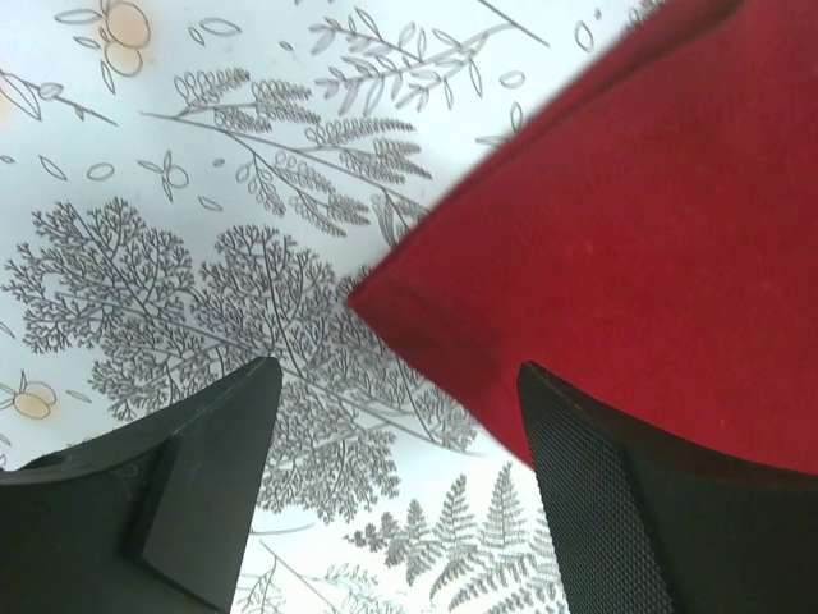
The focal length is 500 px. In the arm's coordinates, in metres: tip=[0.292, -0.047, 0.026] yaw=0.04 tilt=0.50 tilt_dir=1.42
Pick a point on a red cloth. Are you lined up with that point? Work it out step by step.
Red cloth: pixel (629, 250)
Going straight down, the gripper lands at: (390, 351)
Gap right in the image ~ 0.073 m
Gap up in the image ~ 0.033 m
Image right, in the arm's axes = (cos(yaw), sin(yaw)) = (cos(0.04), sin(0.04)) = (0.999, 0.040)
Image up, in the arm's axes = (-sin(yaw), cos(yaw)) = (-0.040, 0.999)
Move = gap right * image right + gap up * image up = 0.073 * (0.999, 0.040) + 0.033 * (-0.040, 0.999) = (0.072, 0.036) m
Target = tip + move = (0.292, -0.047) + (0.072, 0.036) = (0.364, -0.011) m
Length of the move = sqrt(0.072**2 + 0.036**2) = 0.080 m
Lined up (within 0.02 m)? 0.080 >= 0.02, so no
